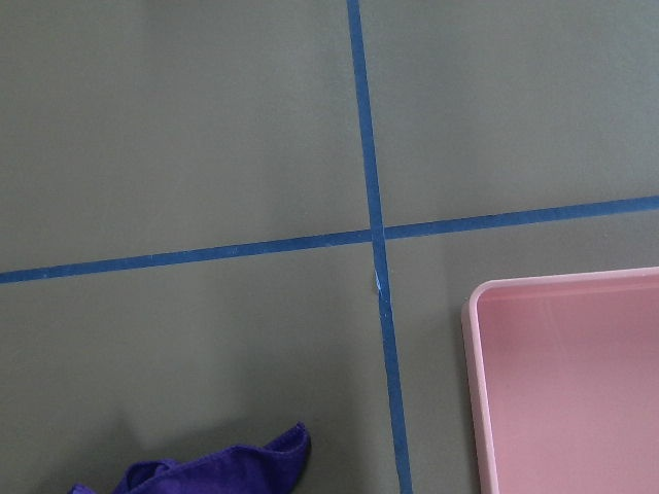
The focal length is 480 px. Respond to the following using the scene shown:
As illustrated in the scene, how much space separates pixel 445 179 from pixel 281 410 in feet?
0.739

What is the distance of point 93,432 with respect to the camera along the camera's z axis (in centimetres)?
39.3

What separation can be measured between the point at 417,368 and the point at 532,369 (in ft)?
0.277

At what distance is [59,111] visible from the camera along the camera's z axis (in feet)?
1.419

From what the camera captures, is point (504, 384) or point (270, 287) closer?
point (504, 384)

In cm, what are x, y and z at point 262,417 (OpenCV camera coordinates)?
(-5.5, 13.7, 37.9)

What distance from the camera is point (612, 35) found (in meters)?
0.379

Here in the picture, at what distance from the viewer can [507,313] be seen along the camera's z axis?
0.361 metres

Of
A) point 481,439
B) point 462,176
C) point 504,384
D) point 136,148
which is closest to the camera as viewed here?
point 481,439

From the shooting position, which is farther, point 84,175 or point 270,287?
point 84,175

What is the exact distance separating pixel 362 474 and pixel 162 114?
343mm

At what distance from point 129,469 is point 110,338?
0.106 metres

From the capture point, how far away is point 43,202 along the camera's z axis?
1.389 ft

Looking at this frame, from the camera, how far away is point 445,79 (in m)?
0.392

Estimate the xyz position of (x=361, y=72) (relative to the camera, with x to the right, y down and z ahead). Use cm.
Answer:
(2.6, -14.6, 40.1)

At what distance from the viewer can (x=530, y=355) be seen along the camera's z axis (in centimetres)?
35.5

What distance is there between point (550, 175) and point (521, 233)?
0.167ft

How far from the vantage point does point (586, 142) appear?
371mm

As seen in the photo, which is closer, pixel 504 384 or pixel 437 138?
pixel 504 384

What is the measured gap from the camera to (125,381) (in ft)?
1.296

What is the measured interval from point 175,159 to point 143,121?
0.153 ft

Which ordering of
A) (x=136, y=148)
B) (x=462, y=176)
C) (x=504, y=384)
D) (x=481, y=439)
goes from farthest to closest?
(x=136, y=148) → (x=462, y=176) → (x=504, y=384) → (x=481, y=439)

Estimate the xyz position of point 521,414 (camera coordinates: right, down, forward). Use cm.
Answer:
(14.0, 12.4, 35.0)
